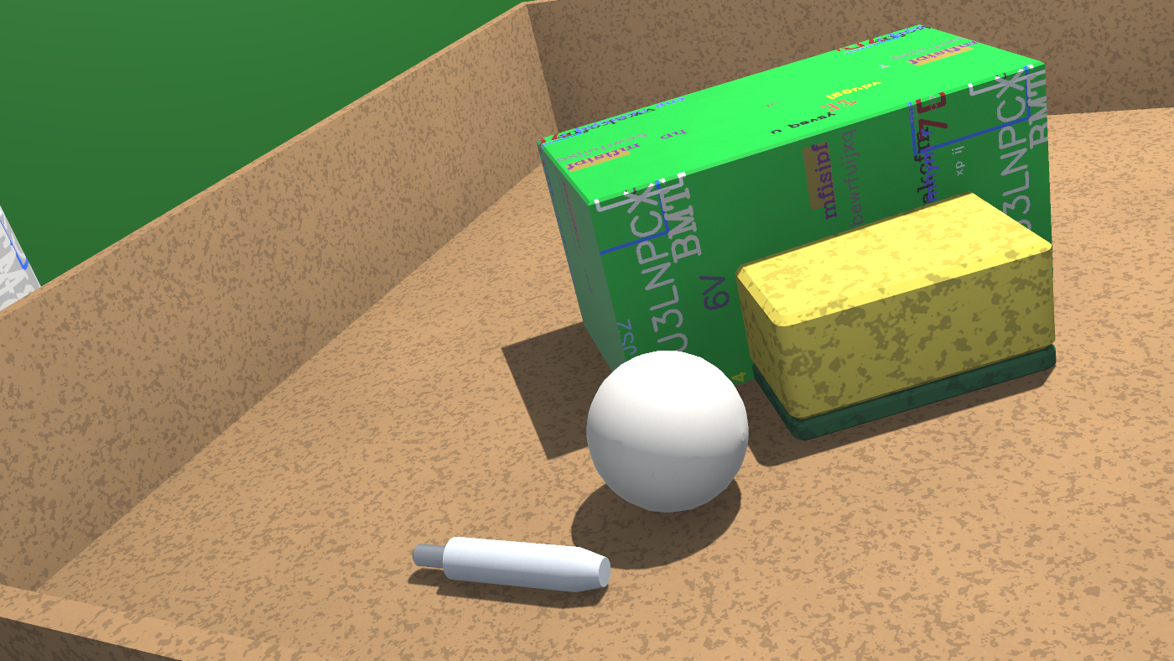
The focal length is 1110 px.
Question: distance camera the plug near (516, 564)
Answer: 10.3 in

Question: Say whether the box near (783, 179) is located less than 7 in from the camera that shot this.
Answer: no

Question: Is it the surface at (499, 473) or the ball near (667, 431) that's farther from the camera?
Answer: the surface at (499, 473)

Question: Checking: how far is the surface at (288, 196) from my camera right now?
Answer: 15.6 in

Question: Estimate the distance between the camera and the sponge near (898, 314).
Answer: 11.0 in

